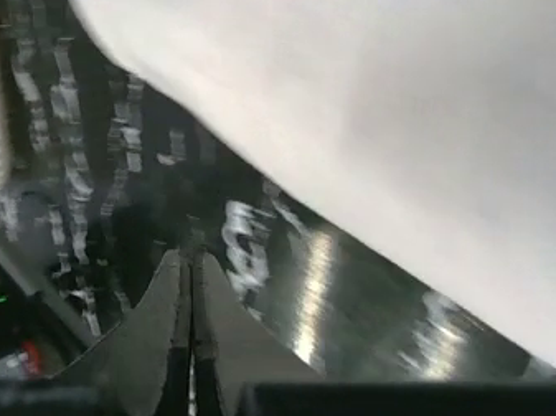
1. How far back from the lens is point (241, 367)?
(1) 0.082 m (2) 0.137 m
1
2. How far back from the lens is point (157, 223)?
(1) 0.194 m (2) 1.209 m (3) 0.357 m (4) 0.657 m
3
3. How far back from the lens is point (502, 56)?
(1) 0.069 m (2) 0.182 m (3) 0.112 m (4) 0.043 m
2
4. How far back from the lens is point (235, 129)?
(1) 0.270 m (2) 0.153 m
1
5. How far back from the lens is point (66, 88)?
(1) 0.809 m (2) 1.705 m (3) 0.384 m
3
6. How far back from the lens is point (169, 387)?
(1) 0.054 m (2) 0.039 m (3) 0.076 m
3
